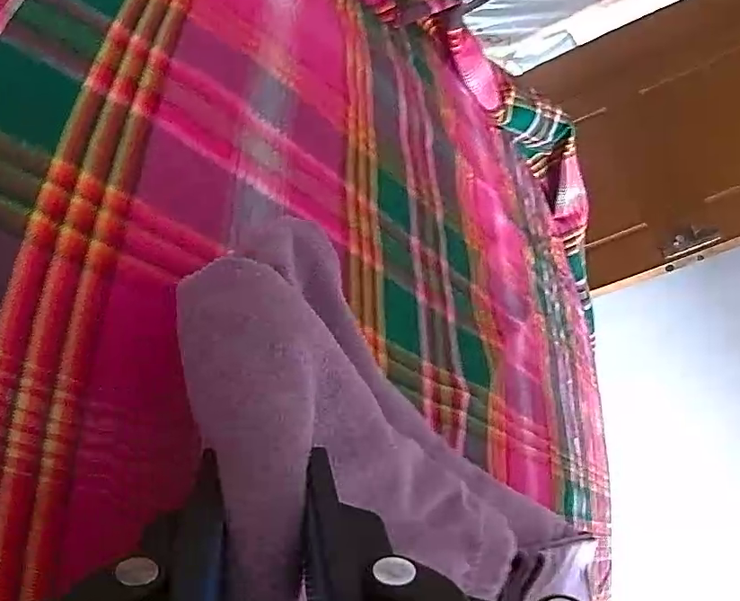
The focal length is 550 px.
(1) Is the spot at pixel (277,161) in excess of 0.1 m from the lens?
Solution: Yes.
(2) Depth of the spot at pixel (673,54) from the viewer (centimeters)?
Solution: 157 cm.
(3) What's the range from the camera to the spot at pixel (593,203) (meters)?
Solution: 1.56 m.
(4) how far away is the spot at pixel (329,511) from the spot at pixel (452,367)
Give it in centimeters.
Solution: 23 cm.
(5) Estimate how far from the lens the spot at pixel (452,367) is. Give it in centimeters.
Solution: 32 cm.
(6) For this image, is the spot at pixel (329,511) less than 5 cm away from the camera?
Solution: No.
